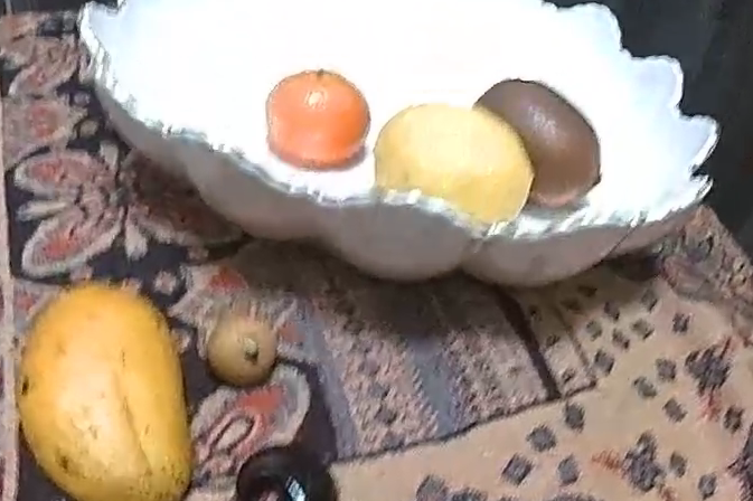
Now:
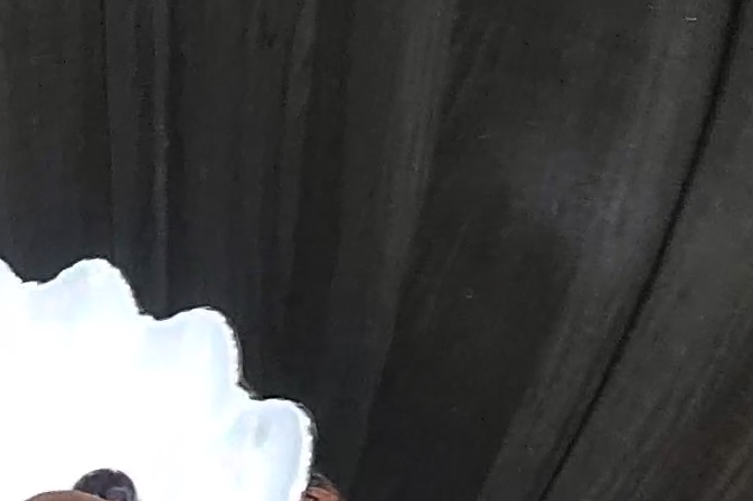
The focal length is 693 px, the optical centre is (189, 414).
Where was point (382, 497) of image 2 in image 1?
hidden
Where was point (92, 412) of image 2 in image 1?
[506, 57]
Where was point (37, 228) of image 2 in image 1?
out of view
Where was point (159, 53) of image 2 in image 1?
out of view
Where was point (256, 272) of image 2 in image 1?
hidden
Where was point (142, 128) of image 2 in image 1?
out of view
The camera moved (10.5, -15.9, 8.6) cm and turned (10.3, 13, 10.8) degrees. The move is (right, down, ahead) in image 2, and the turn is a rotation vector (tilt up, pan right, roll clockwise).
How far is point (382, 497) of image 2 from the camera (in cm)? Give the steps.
Match in image 1: hidden, so can't triangulate
Estimated depth ~ 41.1 cm
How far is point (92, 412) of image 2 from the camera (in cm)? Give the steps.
Match in image 1: (506, 57)
Lens distortion: too large to triangulate
Estimated depth ~ 29.5 cm
